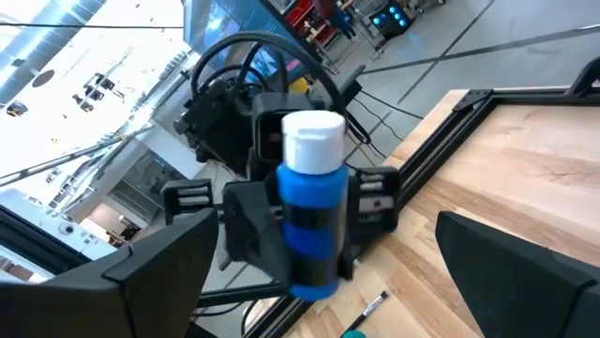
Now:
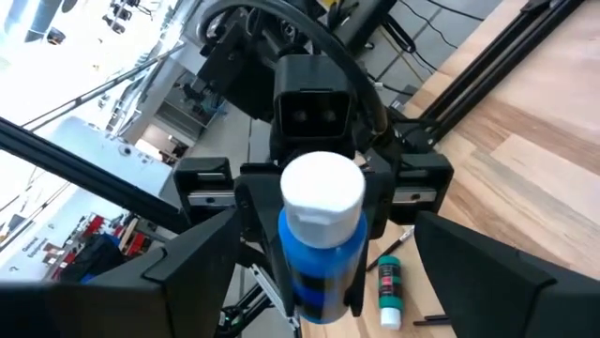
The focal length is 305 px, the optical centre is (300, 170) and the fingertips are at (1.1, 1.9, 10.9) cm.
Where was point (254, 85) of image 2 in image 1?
[230, 130]
